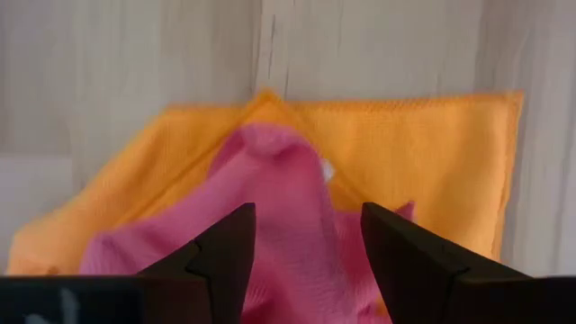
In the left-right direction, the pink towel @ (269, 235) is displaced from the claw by 0.017 m to the left.
